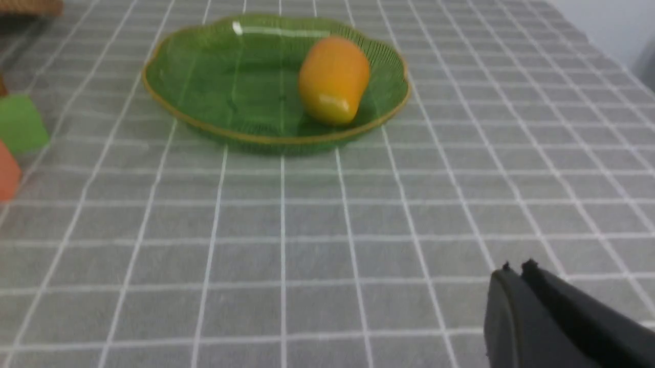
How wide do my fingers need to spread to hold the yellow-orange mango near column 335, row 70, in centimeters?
6.1
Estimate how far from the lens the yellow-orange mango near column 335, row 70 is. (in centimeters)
40.9
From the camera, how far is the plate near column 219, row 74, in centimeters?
48.1
